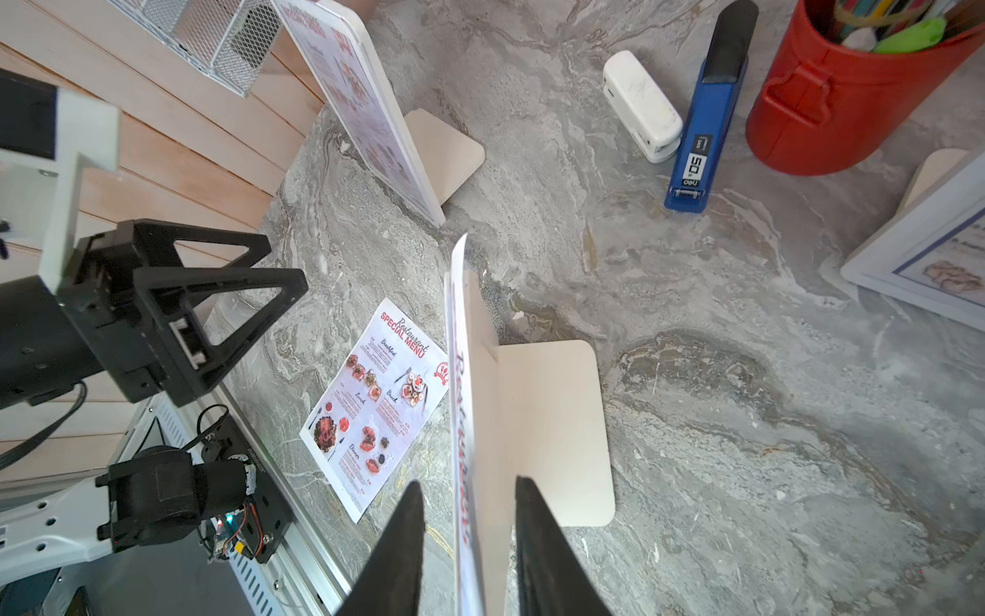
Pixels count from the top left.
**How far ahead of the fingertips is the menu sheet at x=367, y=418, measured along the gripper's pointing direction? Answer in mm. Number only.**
254

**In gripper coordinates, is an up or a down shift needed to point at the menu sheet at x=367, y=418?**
down

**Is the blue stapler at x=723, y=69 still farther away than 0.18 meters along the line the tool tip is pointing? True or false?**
True

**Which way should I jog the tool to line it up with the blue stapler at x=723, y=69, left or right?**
right

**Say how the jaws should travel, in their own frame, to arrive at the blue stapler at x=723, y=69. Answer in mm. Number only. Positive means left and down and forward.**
(-202, -122, 269)

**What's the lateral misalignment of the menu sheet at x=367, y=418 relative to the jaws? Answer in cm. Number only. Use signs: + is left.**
13.1

